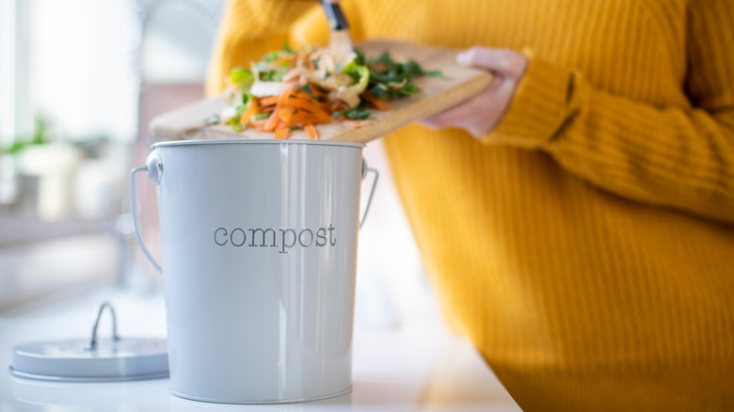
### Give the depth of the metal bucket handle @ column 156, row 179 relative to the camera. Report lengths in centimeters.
~91.4 centimeters.

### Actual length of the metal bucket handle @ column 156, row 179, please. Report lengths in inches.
~8.6 inches.

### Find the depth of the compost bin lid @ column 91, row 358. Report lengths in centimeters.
~96.9 centimeters.

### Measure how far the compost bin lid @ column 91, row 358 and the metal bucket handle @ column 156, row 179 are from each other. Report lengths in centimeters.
~19.1 centimeters.

